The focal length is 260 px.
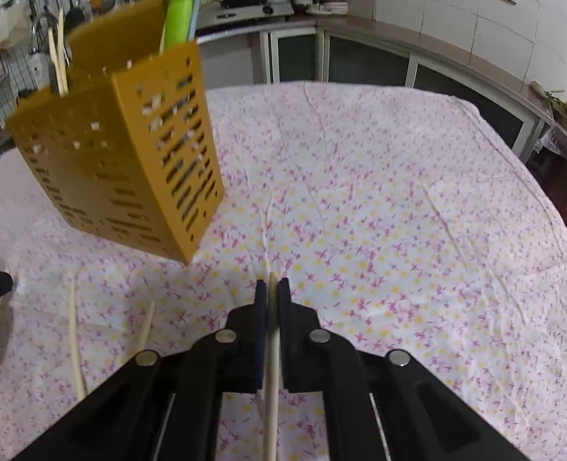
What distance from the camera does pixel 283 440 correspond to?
103 millimetres

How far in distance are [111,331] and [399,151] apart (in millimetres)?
300

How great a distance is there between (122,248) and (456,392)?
0.259m

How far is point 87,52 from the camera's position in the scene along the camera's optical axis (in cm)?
12.1

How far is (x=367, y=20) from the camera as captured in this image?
1.084 metres

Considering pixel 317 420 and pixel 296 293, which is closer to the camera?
pixel 317 420

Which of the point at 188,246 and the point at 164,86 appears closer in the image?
the point at 164,86

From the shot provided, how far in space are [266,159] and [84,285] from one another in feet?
0.642

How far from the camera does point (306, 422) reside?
109 mm

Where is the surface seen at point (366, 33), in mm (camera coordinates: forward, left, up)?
(802, -362, 809)

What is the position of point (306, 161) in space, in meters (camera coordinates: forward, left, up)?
(0.233, -0.022, 0.064)

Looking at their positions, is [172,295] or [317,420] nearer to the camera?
[317,420]

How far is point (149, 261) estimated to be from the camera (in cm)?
17.0

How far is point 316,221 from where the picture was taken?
0.623ft

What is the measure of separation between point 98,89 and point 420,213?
227 millimetres

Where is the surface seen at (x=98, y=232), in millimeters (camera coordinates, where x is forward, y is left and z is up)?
(178, 155, -3)

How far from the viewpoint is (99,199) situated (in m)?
0.137

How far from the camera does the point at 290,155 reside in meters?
0.240

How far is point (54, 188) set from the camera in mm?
145

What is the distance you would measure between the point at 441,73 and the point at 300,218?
0.913m

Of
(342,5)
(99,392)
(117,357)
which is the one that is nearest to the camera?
(99,392)

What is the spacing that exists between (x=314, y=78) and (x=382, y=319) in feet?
4.500

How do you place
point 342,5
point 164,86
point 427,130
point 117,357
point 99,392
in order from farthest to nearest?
point 342,5
point 427,130
point 117,357
point 164,86
point 99,392
